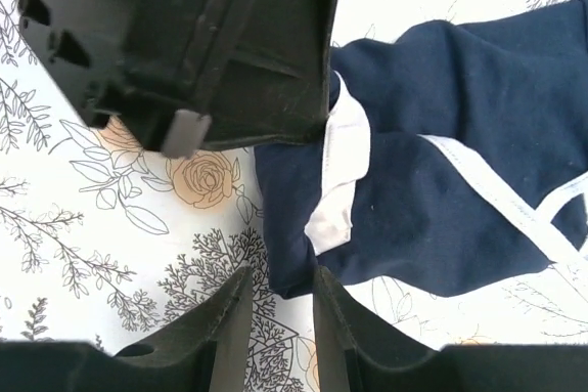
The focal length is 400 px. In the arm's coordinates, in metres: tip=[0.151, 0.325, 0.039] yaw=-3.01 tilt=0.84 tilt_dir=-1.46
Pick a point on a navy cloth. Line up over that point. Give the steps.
Navy cloth: pixel (517, 87)
Spot straight below the gripper: (281, 277)
Gap right in the picture ≈ 0.091 m
Gap up in the picture ≈ 0.072 m
Picture right, in the arm's axes = (cos(yaw), sin(yaw)) = (cos(-3.01), sin(-3.01)) = (-0.991, -0.131)
Picture up, in the arm's axes = (-sin(yaw), cos(yaw)) = (0.131, -0.991)
Move = gap right × picture right + gap up × picture up = 0.091 × (-0.991, -0.131) + 0.072 × (0.131, -0.991) = (-0.081, -0.083) m
Goal = tip + move = (0.151, 0.325) + (-0.081, -0.083) = (0.070, 0.242) m
Distance to move = √((-0.081)² + (-0.083)²) = 0.116 m
Lined up already (within 0.02 m)? 0.116 ≥ 0.02, so no
